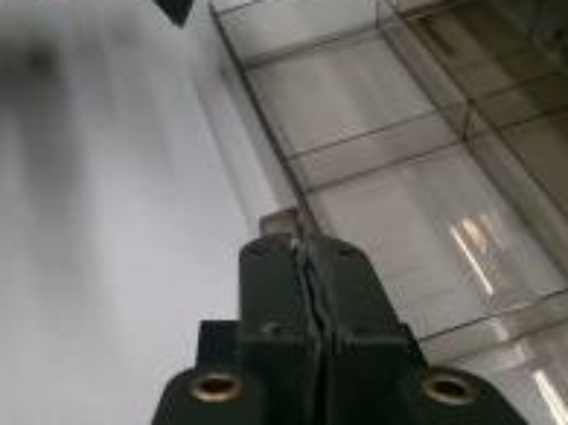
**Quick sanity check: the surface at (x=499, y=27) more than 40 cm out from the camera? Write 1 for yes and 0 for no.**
0

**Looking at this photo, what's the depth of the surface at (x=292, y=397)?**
Approximately 7.3 cm.

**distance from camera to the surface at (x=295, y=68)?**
Approximately 25.6 cm.

